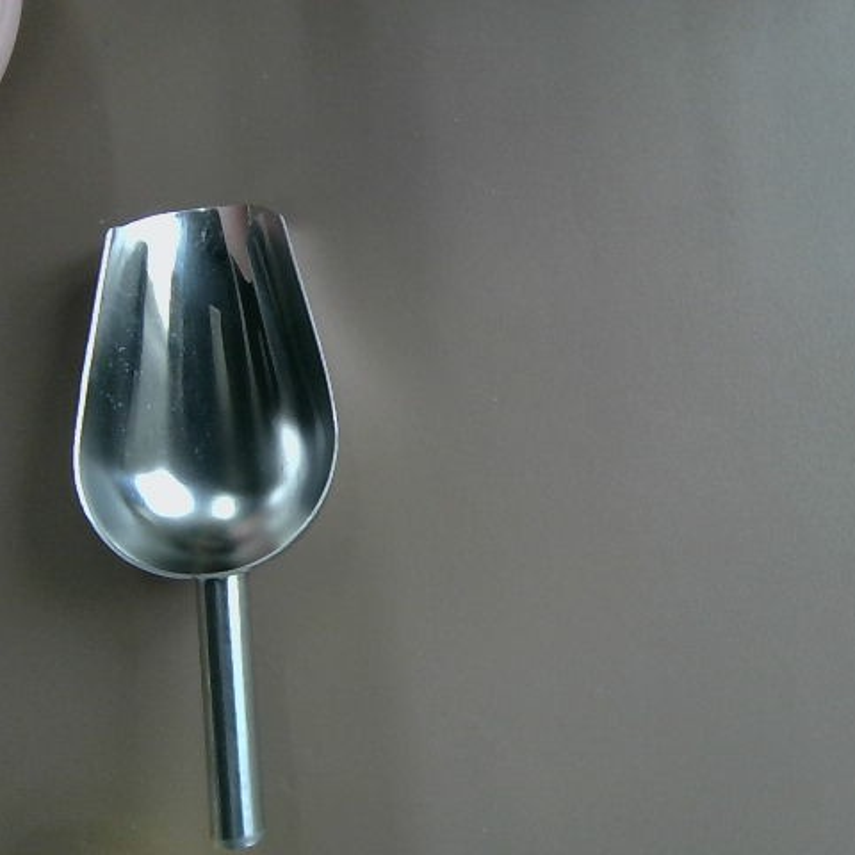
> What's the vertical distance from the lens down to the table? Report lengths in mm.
It's 331 millimetres up.
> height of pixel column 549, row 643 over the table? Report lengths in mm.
It's 0 millimetres up.
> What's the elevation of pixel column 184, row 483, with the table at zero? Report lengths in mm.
It's 25 millimetres up.
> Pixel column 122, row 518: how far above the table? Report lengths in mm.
It's 37 millimetres up.
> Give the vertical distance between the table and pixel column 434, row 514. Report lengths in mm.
Its height is 0 millimetres.
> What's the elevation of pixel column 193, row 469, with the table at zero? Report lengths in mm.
It's 23 millimetres up.
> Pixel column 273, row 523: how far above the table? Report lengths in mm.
Its height is 31 millimetres.
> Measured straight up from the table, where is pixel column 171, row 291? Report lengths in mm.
It's 15 millimetres up.
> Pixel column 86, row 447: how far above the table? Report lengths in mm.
It's 34 millimetres up.
